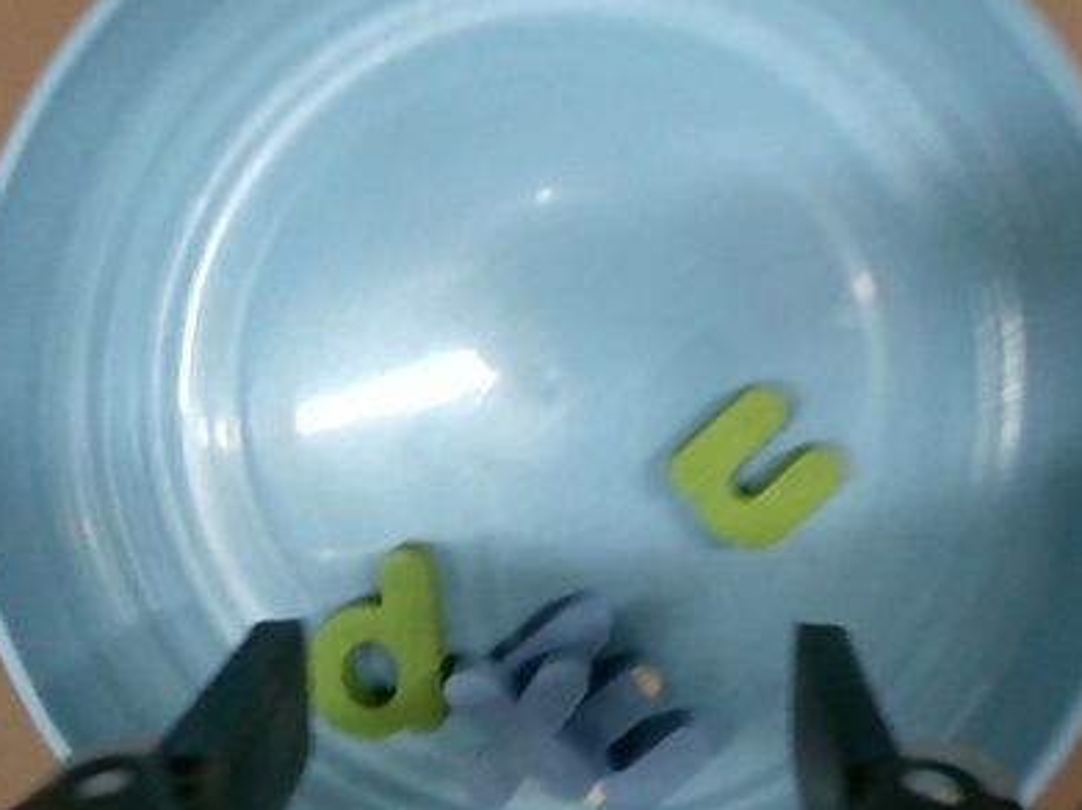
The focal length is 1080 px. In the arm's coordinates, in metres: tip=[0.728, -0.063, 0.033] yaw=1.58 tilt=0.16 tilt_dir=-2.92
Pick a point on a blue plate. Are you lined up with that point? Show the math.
Blue plate: at (529, 123)
Where the gripper would land: (558, 671)
Gap right in the picture ≈ -0.005 m
Gap up in the picture ≈ 0.097 m
Picture right, in the arm's axes = (cos(yaw), sin(yaw)) = (cos(1.58), sin(1.58)) = (-0.009, 1.000)
Picture up, in the arm's axes = (-sin(yaw), cos(yaw)) = (-1.000, -0.009)
Move = gap right × picture right + gap up × picture up = -0.005 × (-0.009, 1.000) + 0.097 × (-1.000, -0.009) = (-0.097, -0.006) m
Target = tip + move = (0.728, -0.063) + (-0.097, -0.006) = (0.631, -0.069) m
Length of the move = √((-0.097)² + (-0.006)²) = 0.097 m
Lined up (within 0.02 m)? 0.097 ≥ 0.02, so no
